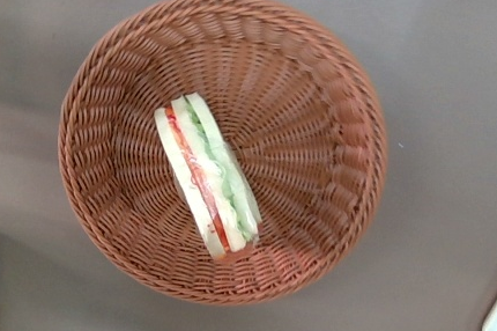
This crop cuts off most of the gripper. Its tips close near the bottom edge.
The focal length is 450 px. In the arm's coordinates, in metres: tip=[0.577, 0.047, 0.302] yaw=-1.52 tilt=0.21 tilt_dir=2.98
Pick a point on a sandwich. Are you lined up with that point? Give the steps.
Sandwich: pixel (208, 175)
Spot straight below the gripper: (218, 140)
Offset right in the image ≈ -0.007 m
Offset up in the image ≈ -0.023 m
Image right, in the arm's axes = (cos(yaw), sin(yaw)) = (cos(-1.52), sin(-1.52)) = (0.051, -0.999)
Image up, in the arm's axes = (-sin(yaw), cos(yaw)) = (0.999, 0.051)
Move = offset right × image right + offset up × image up = -0.007 × (0.051, -0.999) + (-0.023) × (0.999, 0.051) = (-0.023, 0.006) m
Goal = tip + move = (0.577, 0.047) + (-0.023, 0.006) = (0.554, 0.053) m
Distance to move = √((-0.023)² + 0.006²) = 0.024 m
Lined up (within 0.02 m)? 0.024 ≥ 0.02, so no
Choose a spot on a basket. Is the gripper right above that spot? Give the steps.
Basket: pixel (311, 81)
Spot straight below the gripper: (218, 140)
Offset right in the image ≈ 0.085 m
Offset up in the image ≈ 0.041 m
Image right, in the arm's axes = (cos(yaw), sin(yaw)) = (cos(-1.52), sin(-1.52)) = (0.051, -0.999)
Image up, in the arm's axes = (-sin(yaw), cos(yaw)) = (0.999, 0.051)
Move = offset right × image right + offset up × image up = 0.085 × (0.051, -0.999) + 0.041 × (0.999, 0.051) = (0.045, -0.083) m
Goal = tip + move = (0.577, 0.047) + (0.045, -0.083) = (0.622, -0.036) m
Distance to move = √(0.045² + (-0.083)²) = 0.094 m
Lined up (within 0.02 m)? 0.094 ≥ 0.02, so no
